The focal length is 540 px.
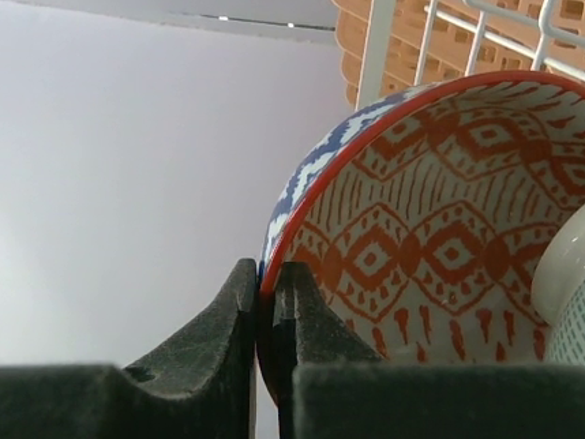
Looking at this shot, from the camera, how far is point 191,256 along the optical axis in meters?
0.708

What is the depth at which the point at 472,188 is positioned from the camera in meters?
0.177

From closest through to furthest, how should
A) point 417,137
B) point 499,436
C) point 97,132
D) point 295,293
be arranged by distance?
point 499,436, point 295,293, point 417,137, point 97,132

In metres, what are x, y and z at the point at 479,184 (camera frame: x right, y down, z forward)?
(0.062, -0.012, 0.177)

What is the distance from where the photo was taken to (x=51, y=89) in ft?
2.609

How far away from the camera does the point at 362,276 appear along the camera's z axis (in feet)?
0.571

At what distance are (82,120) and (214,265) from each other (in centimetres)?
29.7

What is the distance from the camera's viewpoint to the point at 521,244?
18.3 cm

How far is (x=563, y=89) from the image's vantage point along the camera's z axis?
136 mm

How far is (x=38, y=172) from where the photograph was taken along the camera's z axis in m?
0.774

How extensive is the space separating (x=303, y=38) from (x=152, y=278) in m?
0.382

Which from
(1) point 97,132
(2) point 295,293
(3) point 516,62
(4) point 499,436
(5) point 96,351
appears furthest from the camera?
(1) point 97,132

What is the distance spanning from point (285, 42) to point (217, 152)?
0.179 metres

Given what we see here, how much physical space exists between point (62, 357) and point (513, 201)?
0.685 m

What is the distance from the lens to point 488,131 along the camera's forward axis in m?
0.163

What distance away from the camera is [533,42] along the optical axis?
13.72 inches

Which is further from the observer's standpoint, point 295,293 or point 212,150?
point 212,150

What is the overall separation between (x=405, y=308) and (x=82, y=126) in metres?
0.703

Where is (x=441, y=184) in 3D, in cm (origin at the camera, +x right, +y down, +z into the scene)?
(4.9, -1.1, 17.5)

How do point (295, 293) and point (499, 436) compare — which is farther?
point (295, 293)

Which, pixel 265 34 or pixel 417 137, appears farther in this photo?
pixel 265 34

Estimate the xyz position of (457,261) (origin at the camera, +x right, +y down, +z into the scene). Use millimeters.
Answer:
(57, 14, 184)

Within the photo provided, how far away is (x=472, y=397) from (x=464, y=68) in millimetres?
444
